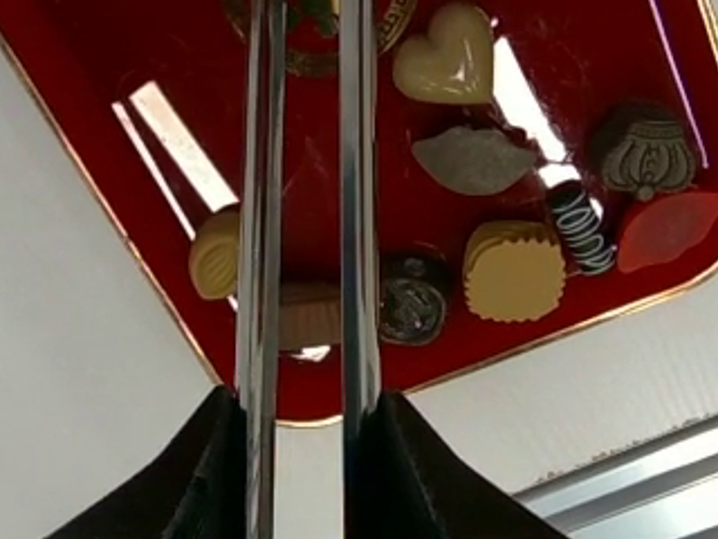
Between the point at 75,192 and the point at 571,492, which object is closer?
the point at 75,192

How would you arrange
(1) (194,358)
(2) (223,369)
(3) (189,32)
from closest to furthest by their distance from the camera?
(3) (189,32), (2) (223,369), (1) (194,358)

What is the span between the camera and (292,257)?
0.895ft

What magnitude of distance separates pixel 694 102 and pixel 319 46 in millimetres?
102

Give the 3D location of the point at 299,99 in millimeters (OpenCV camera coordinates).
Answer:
(-17, -48, 253)

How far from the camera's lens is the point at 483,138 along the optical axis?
240 mm

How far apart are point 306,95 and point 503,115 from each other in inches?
2.20

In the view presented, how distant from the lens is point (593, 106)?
24.7 centimetres

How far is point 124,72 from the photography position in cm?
25.3

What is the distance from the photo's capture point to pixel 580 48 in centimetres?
24.1

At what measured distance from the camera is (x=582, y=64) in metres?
0.243

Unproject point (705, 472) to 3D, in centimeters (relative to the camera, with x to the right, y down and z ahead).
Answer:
(11.7, 6.9, 30.0)

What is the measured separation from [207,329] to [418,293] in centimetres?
6.5

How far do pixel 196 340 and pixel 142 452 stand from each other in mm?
71

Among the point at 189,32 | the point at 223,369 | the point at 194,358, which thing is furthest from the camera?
the point at 194,358

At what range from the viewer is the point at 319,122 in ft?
0.837

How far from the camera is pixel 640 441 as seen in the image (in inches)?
11.66

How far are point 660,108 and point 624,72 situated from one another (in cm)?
1.4

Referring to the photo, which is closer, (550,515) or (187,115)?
(187,115)

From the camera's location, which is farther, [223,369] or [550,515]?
[550,515]

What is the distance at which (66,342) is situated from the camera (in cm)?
29.5

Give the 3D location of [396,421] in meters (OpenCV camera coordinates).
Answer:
(0.005, 0.022, 0.126)

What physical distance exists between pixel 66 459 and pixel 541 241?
0.621 feet
